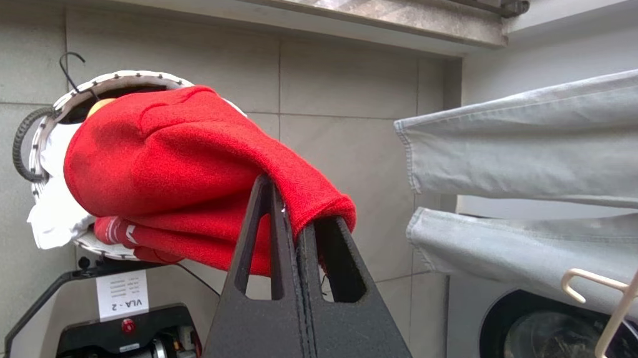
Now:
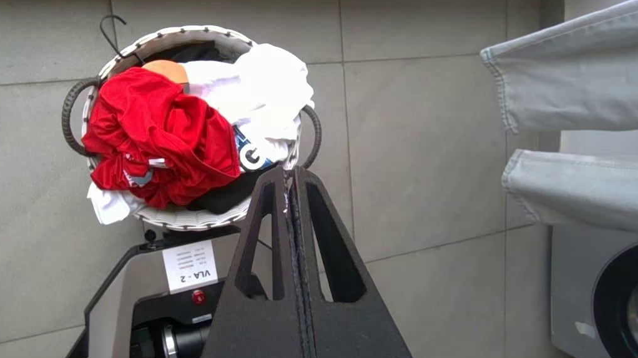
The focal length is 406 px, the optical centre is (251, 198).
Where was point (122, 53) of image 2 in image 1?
[79, 88]
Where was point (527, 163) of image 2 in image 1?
[426, 219]
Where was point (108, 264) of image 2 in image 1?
[34, 290]
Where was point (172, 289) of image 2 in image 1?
[102, 316]
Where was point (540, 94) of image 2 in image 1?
[436, 161]
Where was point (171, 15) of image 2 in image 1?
[124, 54]
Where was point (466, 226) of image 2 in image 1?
[378, 269]
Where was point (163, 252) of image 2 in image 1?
[97, 280]
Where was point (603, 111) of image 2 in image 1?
[480, 181]
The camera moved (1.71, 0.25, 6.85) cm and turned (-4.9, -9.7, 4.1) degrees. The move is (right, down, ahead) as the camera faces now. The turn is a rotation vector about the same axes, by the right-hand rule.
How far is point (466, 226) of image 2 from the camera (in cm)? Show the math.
Same point in image 1: (378, 269)
Lens distortion: small
With the camera's turn undone = (378, 269) rotated by (4.9, 9.7, -4.1) degrees = (461, 225)
Parallax in x = 461 - 466 = -5 px, too small to triangulate
Estimated depth ≈ 141.6 cm
